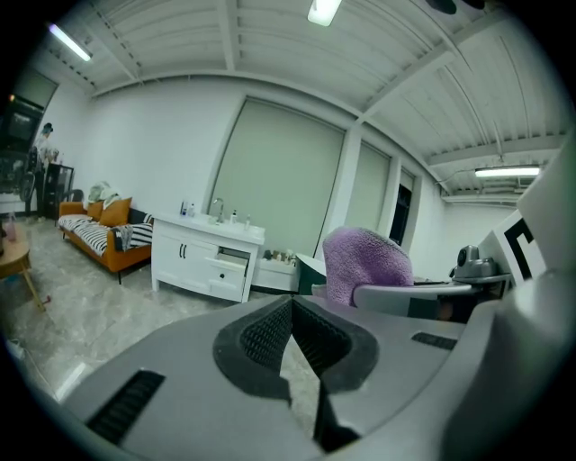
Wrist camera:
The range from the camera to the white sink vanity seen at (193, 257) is 1.0 meters.
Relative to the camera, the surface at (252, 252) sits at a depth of 1.1 meters.
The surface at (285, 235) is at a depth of 1.8 meters.
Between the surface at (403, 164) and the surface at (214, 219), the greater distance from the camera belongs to the surface at (403, 164).
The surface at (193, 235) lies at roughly 1.0 meters from the camera.
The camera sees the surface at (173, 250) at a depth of 0.9 meters.
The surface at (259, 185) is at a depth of 1.6 meters.
